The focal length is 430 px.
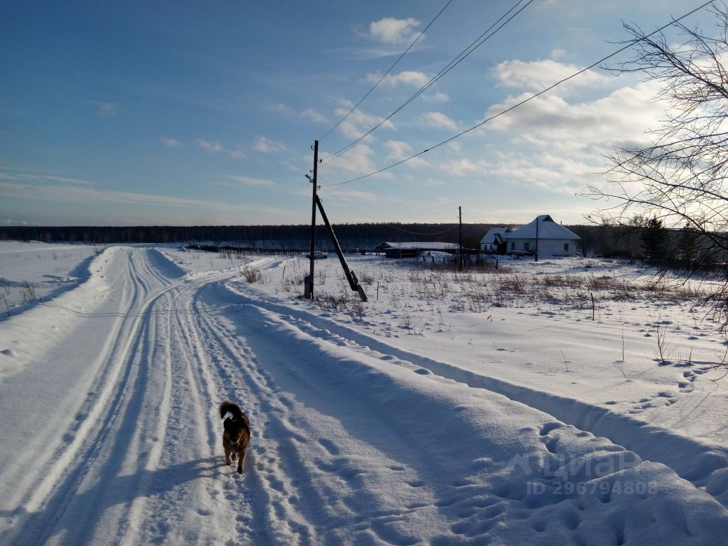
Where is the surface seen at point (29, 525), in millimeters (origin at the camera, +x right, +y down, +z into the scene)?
(-2637, 1987, 3398)

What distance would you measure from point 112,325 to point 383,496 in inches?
417

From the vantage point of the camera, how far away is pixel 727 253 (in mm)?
4629

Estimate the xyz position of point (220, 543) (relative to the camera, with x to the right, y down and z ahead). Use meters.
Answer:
(-1.09, 2.06, 3.28)

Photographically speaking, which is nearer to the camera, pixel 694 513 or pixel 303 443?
pixel 694 513

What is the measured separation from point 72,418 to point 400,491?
14.1 feet

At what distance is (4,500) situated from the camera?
3.67 metres

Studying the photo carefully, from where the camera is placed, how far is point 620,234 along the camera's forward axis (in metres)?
5.32

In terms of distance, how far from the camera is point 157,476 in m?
4.11

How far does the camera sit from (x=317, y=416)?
5664 millimetres

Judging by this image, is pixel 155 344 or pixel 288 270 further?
pixel 288 270

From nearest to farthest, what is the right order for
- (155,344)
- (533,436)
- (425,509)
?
(425,509) → (533,436) → (155,344)

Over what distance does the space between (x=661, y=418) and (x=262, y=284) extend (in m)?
19.8

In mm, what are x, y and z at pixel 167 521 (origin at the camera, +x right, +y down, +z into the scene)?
(-1594, 2015, 3504)

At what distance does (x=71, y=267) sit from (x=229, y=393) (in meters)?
31.4

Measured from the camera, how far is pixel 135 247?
7856 cm

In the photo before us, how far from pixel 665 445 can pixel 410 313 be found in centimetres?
954

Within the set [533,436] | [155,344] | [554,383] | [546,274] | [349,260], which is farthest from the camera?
[349,260]

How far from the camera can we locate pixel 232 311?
14.4 m

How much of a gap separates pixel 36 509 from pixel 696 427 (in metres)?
6.10

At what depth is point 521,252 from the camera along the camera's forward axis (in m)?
64.7

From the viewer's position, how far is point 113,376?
7191mm
